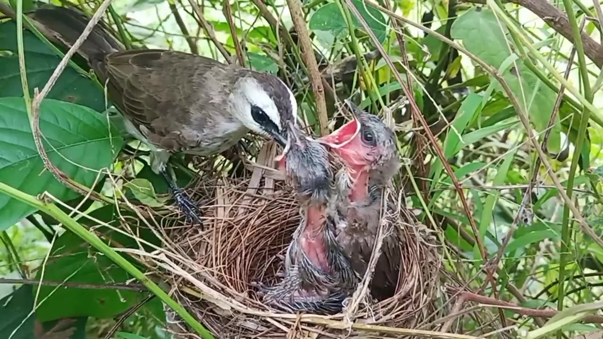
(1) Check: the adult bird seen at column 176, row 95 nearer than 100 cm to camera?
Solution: Yes.
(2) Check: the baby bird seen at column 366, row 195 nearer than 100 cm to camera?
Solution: Yes.
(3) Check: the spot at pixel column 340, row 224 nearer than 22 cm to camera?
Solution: No.
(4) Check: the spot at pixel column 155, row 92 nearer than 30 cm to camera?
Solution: No.
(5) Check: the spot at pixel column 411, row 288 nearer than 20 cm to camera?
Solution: No.
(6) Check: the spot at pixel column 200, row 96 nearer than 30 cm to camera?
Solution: No.
